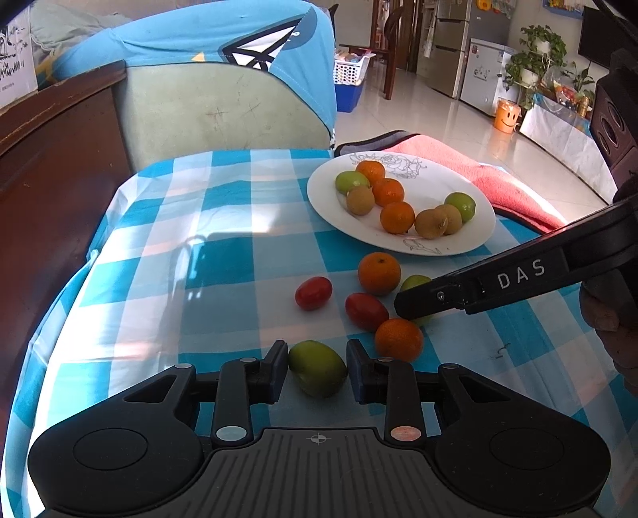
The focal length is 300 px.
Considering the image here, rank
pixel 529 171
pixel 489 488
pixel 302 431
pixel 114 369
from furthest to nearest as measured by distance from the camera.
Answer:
pixel 529 171 > pixel 114 369 > pixel 302 431 > pixel 489 488

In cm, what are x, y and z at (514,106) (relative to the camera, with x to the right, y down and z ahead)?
(153.3, -132.4, 169.0)

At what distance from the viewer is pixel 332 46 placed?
326mm

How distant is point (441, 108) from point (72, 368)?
2682 millimetres

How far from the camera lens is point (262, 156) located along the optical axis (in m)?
0.386

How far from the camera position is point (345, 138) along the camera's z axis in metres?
1.304

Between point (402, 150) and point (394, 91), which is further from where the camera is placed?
point (394, 91)

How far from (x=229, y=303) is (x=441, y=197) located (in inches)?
10.06

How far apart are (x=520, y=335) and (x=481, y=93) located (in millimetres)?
2915

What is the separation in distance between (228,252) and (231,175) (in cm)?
15.4

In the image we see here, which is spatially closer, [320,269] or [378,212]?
[320,269]

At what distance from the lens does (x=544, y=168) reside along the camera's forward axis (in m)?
1.439

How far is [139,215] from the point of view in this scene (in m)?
0.294

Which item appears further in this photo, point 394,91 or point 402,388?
point 394,91

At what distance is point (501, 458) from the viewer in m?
0.046

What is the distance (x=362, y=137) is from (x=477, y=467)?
148.1cm

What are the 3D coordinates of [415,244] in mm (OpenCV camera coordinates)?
(81, -26, 242)

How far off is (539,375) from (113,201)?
1.553 feet

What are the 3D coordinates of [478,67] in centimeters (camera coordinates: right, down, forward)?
(149.3, -195.8, 200.5)

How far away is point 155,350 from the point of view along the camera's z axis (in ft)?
0.579

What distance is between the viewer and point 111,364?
6.50 inches

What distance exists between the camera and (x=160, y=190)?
1.100ft

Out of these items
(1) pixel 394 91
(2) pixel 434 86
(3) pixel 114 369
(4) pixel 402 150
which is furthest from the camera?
(2) pixel 434 86
